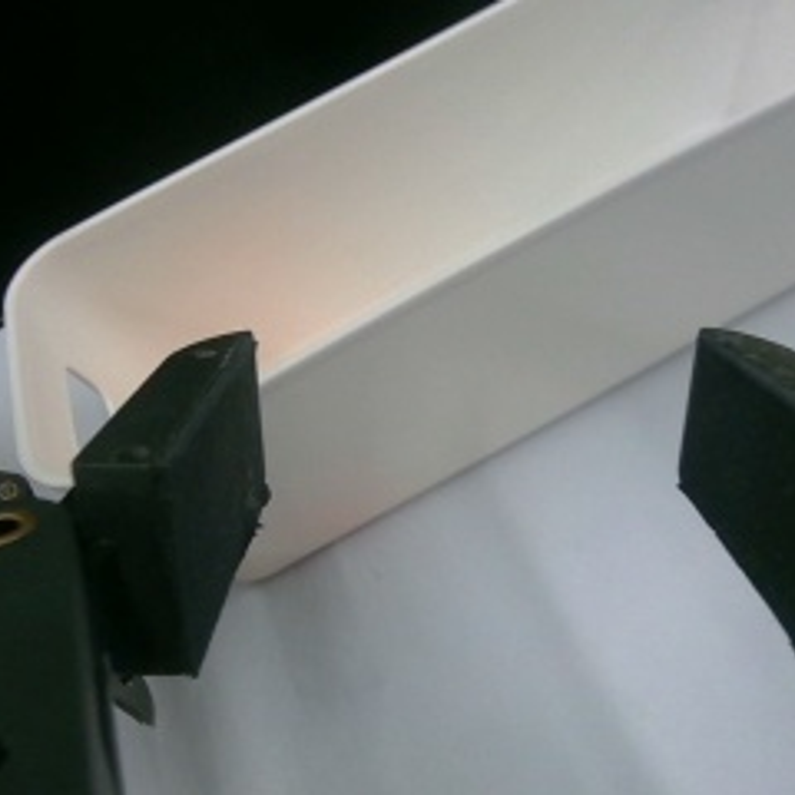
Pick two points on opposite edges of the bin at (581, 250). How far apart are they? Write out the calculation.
Actual size ≈ 12.8 cm
Opposite edges: (402, 53), (588, 398)
Size in the image = √((588 − 402)² + (398 − 53)²) = 392 px
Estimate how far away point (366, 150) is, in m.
0.248
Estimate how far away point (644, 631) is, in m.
0.209
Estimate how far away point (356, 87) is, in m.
0.232
